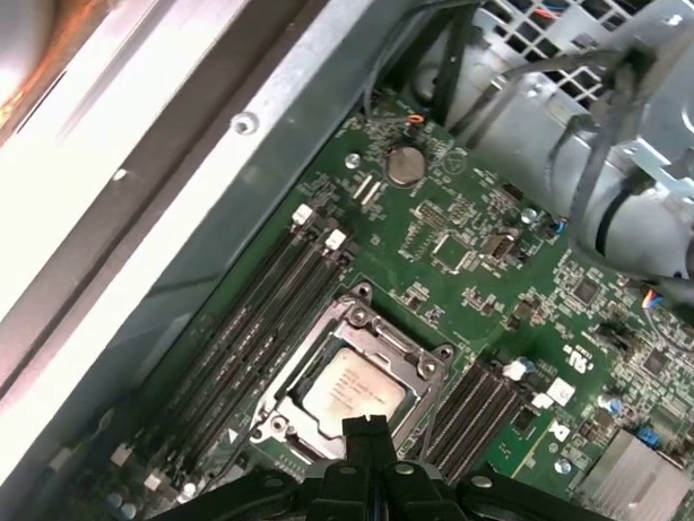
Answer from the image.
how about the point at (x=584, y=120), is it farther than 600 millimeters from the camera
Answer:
no
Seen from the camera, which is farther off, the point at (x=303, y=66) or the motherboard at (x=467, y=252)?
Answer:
the motherboard at (x=467, y=252)
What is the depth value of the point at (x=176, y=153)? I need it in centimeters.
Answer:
8.5 centimeters
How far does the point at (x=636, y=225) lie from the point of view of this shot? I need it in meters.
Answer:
0.263 meters
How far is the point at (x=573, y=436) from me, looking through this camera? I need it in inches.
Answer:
9.8 inches
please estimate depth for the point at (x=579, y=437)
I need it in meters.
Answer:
0.250 meters
